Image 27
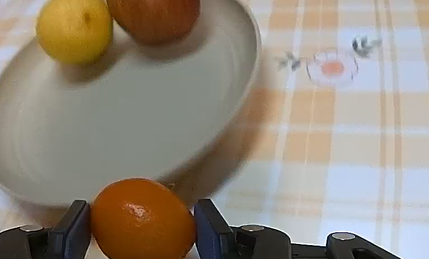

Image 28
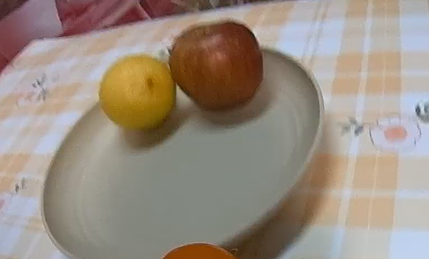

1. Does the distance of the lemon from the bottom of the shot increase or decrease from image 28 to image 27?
Increase.
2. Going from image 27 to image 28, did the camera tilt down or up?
Up.
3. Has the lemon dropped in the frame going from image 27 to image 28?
Yes.
